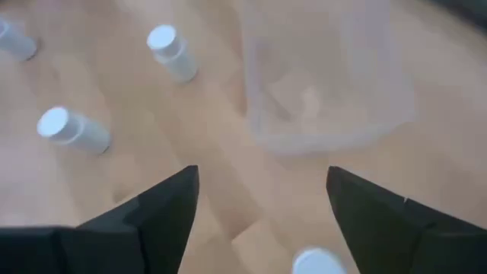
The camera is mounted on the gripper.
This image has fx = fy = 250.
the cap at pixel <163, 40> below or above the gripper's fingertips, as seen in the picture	Above.
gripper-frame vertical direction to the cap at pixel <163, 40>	Up.
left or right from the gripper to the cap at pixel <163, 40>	Left.
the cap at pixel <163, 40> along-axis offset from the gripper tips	20.8 centimeters.
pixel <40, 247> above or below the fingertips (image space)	Below.
